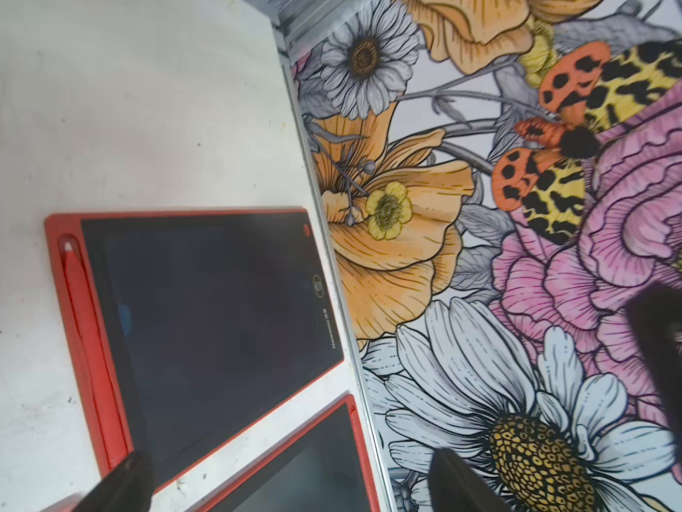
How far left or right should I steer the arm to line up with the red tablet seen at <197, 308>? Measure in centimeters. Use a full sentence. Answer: To be in line with the red tablet seen at <197, 308>, the fingertips should slide 6.5 cm to the left.
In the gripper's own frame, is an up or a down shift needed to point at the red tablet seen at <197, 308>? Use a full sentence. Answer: To aim directly at the red tablet seen at <197, 308>, the end effector must shift, in its own frame, down.
